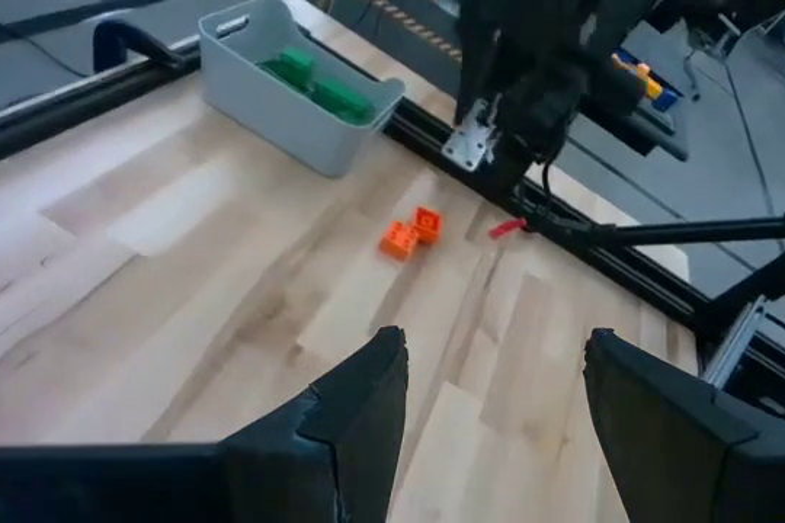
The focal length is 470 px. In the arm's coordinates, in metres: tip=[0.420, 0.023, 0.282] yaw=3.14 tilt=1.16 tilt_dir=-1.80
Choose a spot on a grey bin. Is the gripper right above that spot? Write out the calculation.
Grey bin: pixel (308, 127)
Spot straight below the gripper: below the picture
Offset right in the picture ≈ -0.071 m
Offset up in the picture ≈ 0.372 m
Picture right, in the arm's axes = (cos(yaw), sin(yaw)) = (cos(3.14), sin(3.14)) = (-1.000, 0.002)
Picture up, in the arm's axes = (-sin(yaw), cos(yaw)) = (-0.002, -1.000)
Move = offset right × picture right + offset up × picture up = -0.071 × (-1.000, 0.002) + 0.372 × (-0.002, -1.000) = (0.070, -0.372) m
New position = tip + move = (0.420, 0.023) + (0.070, -0.372) = (0.490, -0.349) m
Distance to move = √(0.070² + (-0.372)²) = 0.379 m
Lined up (within 0.02 m)? 0.379 ≥ 0.02, so no
